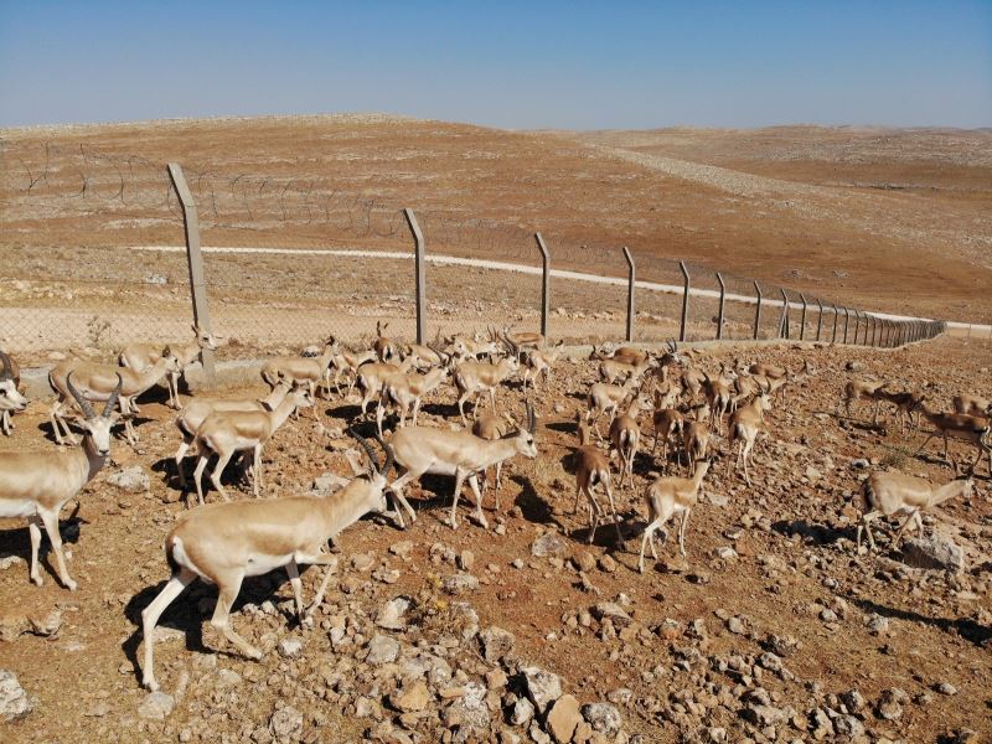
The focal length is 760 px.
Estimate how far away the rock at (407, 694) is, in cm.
621.1
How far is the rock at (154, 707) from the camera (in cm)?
590.6
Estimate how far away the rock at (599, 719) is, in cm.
629.7
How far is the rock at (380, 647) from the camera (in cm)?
671.9
